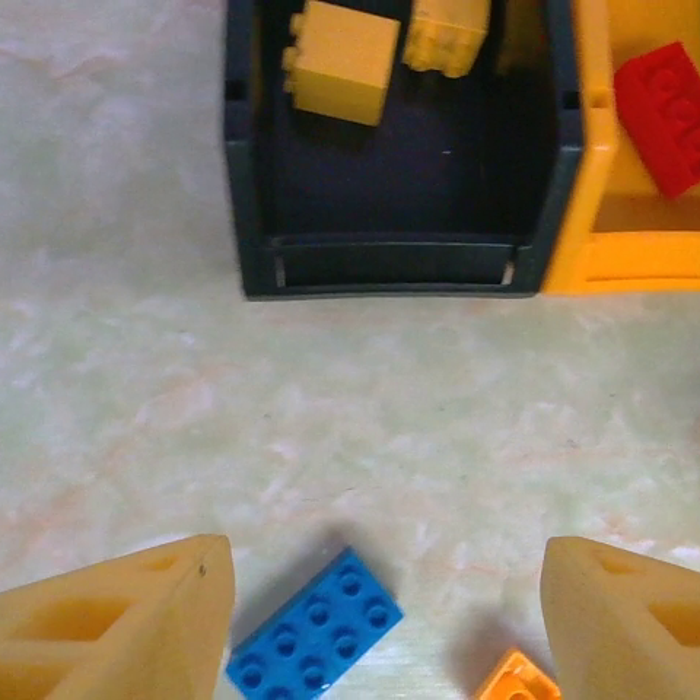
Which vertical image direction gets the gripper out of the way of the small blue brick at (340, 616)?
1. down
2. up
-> 2.
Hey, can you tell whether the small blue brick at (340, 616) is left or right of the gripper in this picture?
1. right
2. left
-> 2.
